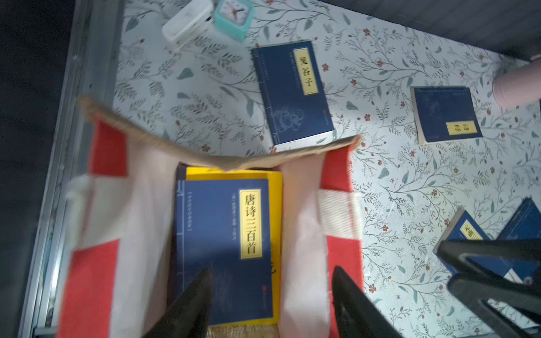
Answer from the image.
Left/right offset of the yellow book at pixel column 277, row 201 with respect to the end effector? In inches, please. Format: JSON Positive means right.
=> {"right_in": 0.4}
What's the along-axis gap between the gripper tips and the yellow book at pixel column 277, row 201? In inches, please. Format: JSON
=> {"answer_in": 6.5}
